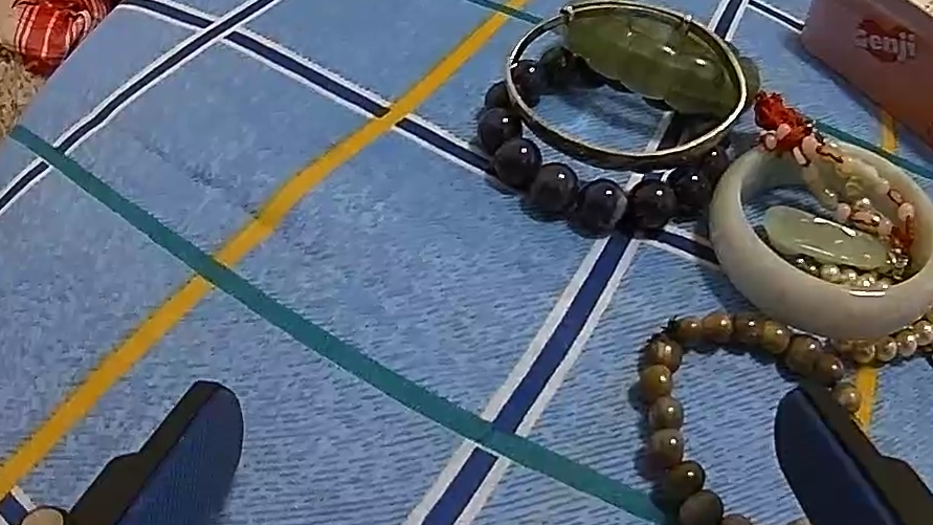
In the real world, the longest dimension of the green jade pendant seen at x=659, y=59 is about 64 mm.
